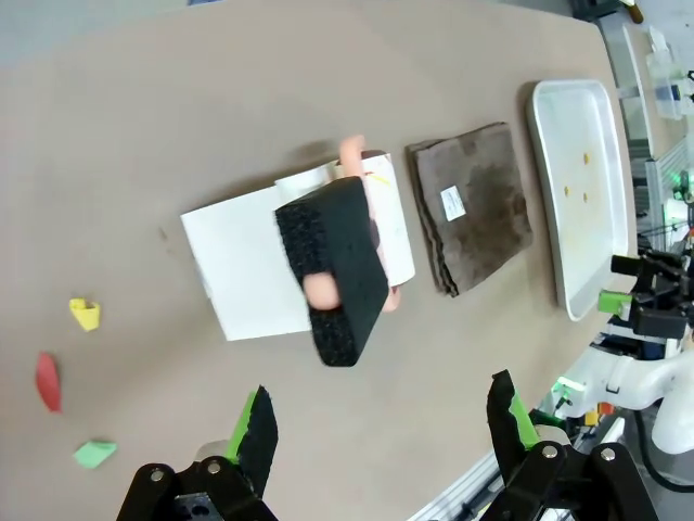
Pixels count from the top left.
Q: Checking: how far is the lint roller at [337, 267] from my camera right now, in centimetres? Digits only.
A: 17.7
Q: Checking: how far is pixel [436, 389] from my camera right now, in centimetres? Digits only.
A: 42.5
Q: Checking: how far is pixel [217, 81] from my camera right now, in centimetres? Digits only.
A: 27.0
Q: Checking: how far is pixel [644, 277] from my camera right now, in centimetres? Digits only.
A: 36.8
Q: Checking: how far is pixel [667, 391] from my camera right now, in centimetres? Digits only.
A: 60.2
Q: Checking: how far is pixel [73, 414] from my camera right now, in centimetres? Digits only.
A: 23.5
